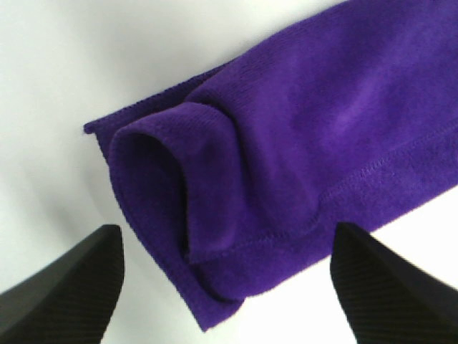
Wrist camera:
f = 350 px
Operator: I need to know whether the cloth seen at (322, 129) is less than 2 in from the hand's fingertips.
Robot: No.
